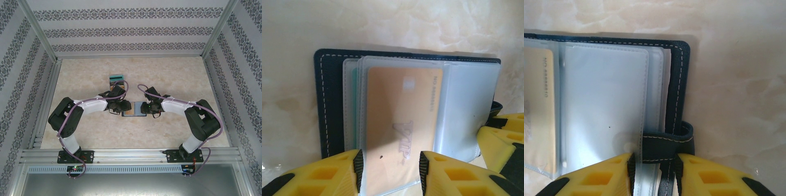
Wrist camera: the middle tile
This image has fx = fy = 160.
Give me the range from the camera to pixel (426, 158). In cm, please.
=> About 8.0 centimeters
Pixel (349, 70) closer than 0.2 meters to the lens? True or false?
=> True
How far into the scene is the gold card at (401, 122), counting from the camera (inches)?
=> About 4.1 inches
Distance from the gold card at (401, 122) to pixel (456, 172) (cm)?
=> About 4.3 centimeters
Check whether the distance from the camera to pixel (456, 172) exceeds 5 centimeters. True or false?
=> True
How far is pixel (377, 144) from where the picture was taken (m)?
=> About 0.099 meters
